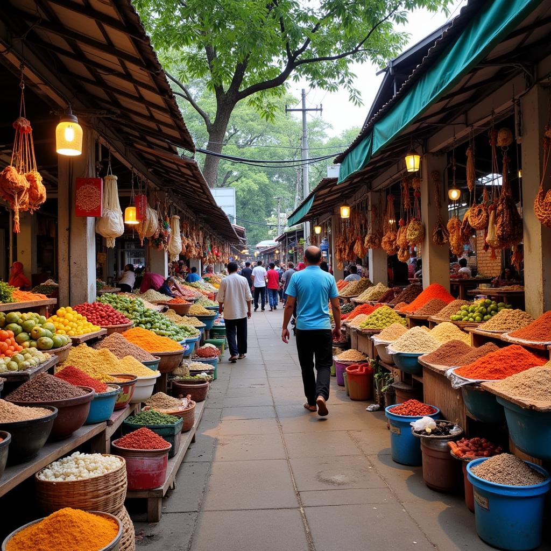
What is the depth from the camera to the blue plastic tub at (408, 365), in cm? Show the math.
Edge pixels: (394, 364), (420, 364)
Physical size across the view ≈ 28.7 cm
Size in pixels = 420 − 394 = 26 px
Focal length ≈ 510 px
Distance = focal length × physical size ÷ size in pixels = 510 × 28.7 ÷ 26 = 563.0 cm
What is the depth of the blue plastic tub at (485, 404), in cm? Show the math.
Edge pixels: (470, 385), (493, 424)
Physical size across the view ≈ 34.9 cm
Size in pixels = √((493 − 470)² + (424 − 385)²) = 45 px
Distance = focal length × physical size ÷ size in pixels = 510 × 34.9 ÷ 45 = 395.5 cm
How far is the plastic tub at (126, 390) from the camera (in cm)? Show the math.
Edge pixels: (123, 374), (123, 408)
Physical size across the view ≈ 30.6 cm
Size in pixels = 408 − 374 = 34 px
Distance = focal length × physical size ÷ size in pixels = 510 × 30.6 ÷ 34 = 459.0 cm
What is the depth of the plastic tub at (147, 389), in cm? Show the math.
Edge pixels: (158, 371), (131, 403)
Physical size across the view ≈ 39.3 cm
Size in pixels = √((158 − 131)² + (403 − 371)²) = 42 px
Distance = focal length × physical size ÷ size in pixels = 510 × 39.3 ÷ 42 = 477.2 cm
